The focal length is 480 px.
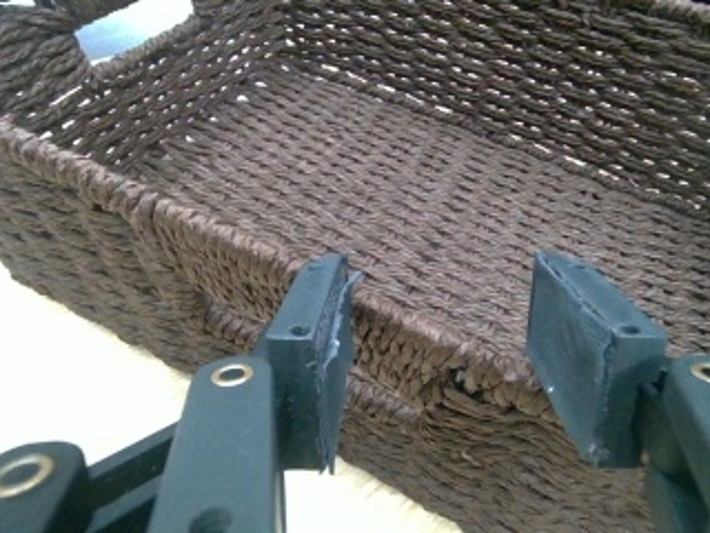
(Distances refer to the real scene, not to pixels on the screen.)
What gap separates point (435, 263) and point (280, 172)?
12.2cm

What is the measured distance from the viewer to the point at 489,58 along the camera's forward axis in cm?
31.8

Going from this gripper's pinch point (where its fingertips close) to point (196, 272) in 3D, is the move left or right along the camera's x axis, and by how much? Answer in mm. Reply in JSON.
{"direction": "left", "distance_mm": 67}

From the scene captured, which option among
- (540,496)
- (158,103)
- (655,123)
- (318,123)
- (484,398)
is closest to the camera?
(484,398)

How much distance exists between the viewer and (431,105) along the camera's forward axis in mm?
359

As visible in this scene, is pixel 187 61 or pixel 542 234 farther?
pixel 187 61

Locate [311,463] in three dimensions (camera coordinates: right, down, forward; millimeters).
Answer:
(-7, 31, 78)

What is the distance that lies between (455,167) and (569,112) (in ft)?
0.27

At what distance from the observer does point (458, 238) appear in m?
0.29

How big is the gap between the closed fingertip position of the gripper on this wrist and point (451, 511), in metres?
0.12

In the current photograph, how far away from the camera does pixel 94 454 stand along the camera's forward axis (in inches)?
7.97

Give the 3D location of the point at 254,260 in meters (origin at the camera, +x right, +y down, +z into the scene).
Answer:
(-0.025, -0.001, 0.124)

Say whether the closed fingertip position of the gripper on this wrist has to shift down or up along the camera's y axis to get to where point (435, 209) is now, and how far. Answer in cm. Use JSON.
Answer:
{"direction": "up", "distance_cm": 4.3}

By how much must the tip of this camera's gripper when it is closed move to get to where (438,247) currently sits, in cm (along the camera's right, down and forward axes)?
(3.1, -1.9, 17.0)

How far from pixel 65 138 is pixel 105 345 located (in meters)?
0.12

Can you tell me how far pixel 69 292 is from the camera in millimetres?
231

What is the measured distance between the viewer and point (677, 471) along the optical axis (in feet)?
0.20

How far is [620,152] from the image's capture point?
30.4 cm

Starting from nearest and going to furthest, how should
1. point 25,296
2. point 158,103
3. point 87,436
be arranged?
point 87,436 < point 25,296 < point 158,103

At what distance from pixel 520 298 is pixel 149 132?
0.26m

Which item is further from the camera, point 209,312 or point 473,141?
point 473,141

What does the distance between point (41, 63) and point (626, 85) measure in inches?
13.01

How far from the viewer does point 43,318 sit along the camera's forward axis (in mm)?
244

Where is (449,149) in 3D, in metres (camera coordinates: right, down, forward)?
(0.067, -0.083, 0.338)

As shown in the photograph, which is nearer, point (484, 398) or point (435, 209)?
point (484, 398)

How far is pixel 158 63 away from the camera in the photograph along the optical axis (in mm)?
315

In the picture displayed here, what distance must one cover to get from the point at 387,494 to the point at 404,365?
4.10 inches
